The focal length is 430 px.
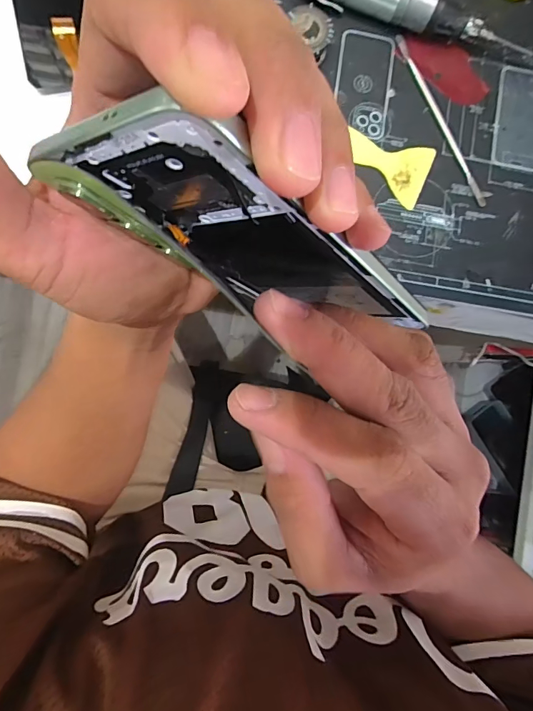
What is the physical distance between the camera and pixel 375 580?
165 millimetres

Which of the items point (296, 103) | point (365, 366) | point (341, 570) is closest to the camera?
point (296, 103)

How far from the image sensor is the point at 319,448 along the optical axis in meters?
0.129

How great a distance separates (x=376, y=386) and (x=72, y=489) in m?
0.236

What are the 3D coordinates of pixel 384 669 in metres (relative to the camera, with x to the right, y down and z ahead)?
(0.062, 0.165, 0.229)

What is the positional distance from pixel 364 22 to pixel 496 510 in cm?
116.1

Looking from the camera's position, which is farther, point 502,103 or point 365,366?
point 502,103

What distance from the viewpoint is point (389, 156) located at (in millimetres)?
364

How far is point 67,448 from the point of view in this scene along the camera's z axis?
0.869ft

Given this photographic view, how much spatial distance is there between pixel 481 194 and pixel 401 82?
116 mm

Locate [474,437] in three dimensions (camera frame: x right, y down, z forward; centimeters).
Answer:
(53.3, 21.1, 112.0)

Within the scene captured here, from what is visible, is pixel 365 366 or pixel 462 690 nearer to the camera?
pixel 365 366

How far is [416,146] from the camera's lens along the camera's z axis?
365mm

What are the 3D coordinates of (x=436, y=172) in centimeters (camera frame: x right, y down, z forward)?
(14.5, -15.6, 36.8)

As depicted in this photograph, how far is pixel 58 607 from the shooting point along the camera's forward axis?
0.209 metres

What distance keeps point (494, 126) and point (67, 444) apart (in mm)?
424

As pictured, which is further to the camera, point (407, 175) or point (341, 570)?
point (407, 175)

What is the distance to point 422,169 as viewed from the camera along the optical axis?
364 mm

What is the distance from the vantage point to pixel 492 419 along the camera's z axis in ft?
3.680

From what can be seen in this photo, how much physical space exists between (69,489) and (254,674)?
166 millimetres

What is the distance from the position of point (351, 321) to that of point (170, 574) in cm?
17.4

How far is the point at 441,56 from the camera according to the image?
0.366 metres

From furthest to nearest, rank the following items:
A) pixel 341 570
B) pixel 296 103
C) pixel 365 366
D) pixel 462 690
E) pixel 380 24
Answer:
1. pixel 380 24
2. pixel 462 690
3. pixel 341 570
4. pixel 365 366
5. pixel 296 103
